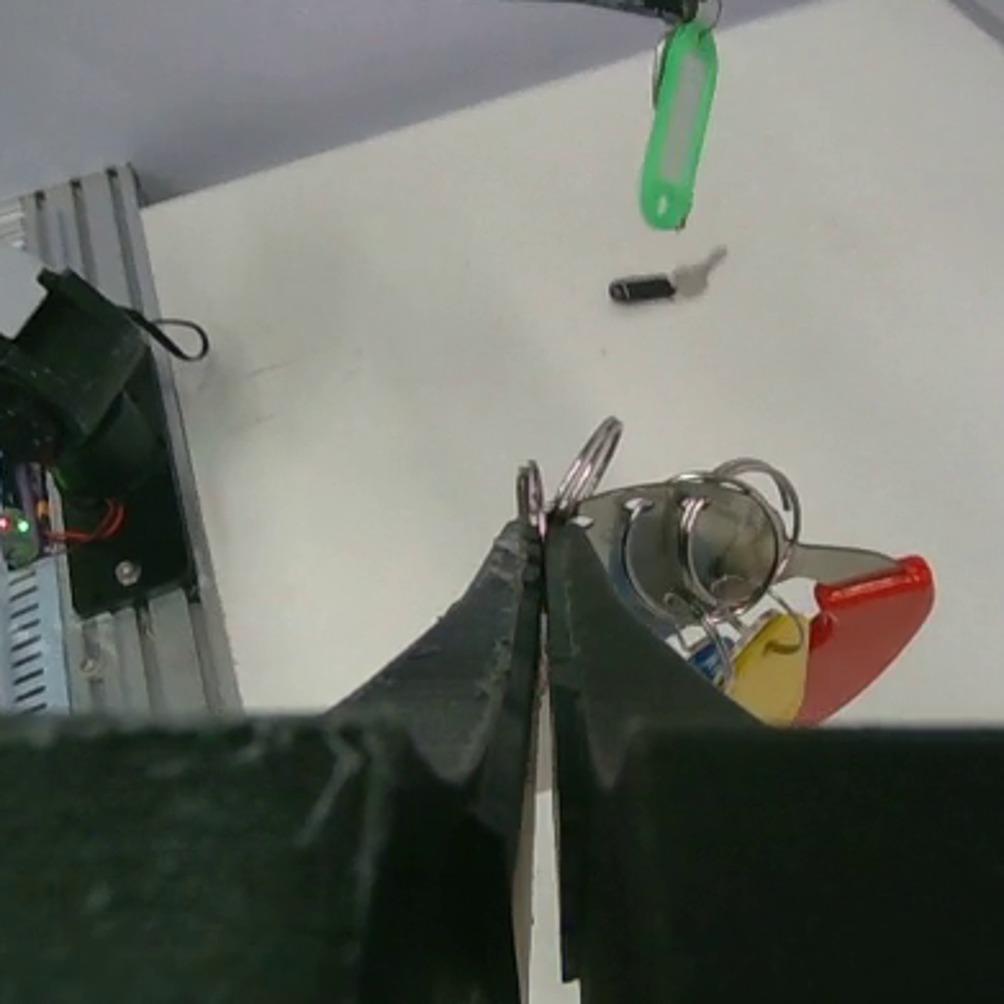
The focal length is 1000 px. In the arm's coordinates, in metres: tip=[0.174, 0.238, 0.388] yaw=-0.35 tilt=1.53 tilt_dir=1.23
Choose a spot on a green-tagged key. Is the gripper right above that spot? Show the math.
Green-tagged key: pixel (686, 86)
Where the gripper would land: (616, 962)
Offset right in the image ≈ 0.031 m
Offset up in the image ≈ 0.127 m
Image right, in the arm's axes = (cos(yaw), sin(yaw)) = (cos(-0.35), sin(-0.35)) = (0.939, -0.343)
Image up, in the arm's axes = (-sin(yaw), cos(yaw)) = (0.343, 0.939)
Move = offset right × image right + offset up × image up = 0.031 × (0.939, -0.343) + 0.127 × (0.343, 0.939) = (0.073, 0.109) m
Target = tip + move = (0.174, 0.238) + (0.073, 0.109) = (0.247, 0.347) m
Length of the move = √(0.073² + 0.109²) = 0.131 m
Lined up (within 0.02 m)? 0.131 ≥ 0.02, so no
